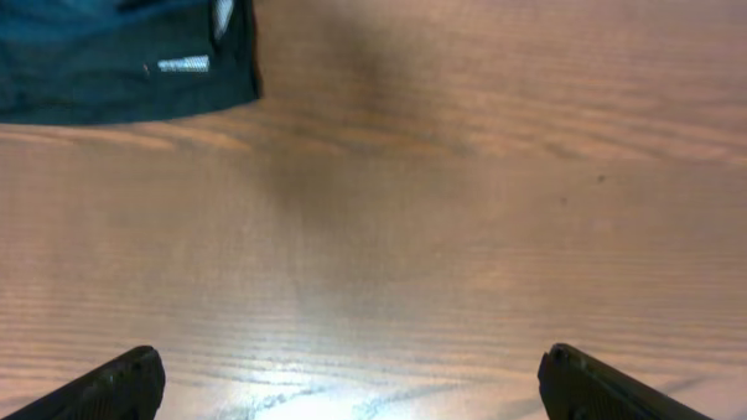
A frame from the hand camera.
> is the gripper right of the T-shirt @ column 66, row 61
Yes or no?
yes
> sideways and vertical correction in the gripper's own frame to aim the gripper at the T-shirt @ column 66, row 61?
left: 204 mm, then up: 51 mm
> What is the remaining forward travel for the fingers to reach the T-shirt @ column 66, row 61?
234 mm
